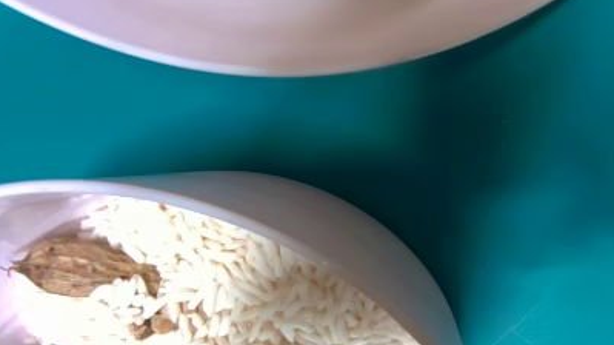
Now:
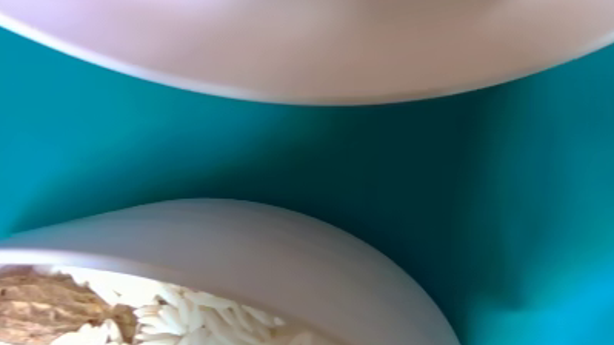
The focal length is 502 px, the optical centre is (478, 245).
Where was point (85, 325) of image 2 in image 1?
[117, 279]
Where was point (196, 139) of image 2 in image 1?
[210, 122]
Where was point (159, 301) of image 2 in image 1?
[177, 258]
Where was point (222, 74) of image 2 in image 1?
[223, 54]
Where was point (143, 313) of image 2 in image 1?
[165, 270]
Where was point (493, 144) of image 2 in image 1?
[467, 115]
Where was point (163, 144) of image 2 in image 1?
[184, 128]
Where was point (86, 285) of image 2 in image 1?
[119, 247]
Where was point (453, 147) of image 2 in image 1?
[432, 119]
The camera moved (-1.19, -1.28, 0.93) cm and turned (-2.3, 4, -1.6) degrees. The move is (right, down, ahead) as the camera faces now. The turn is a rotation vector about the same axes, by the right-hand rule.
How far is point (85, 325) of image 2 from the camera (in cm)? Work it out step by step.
Match in image 1: (117, 279)
Lens distortion: too large to triangulate
Depth by eye ≈ 8.4 cm
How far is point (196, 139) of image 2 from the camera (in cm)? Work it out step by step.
Match in image 1: (210, 122)
Lens distortion: small
Without the rotation = (210, 122) rotated by (2.3, -4, 1.6) degrees = (164, 86)
Shift in y = 86 − 139 = -53 px
Pixels from centre = 86 − 245 = -159 px
Depth = (focal length × move down − pixels from centre × move ahead) / shift = (502 × (-1.28) − (-159) × 0.93) / (-53) = (-642.56 − (-147.87)) / (-53) = -494.69 / (-53) = 9.3 cm
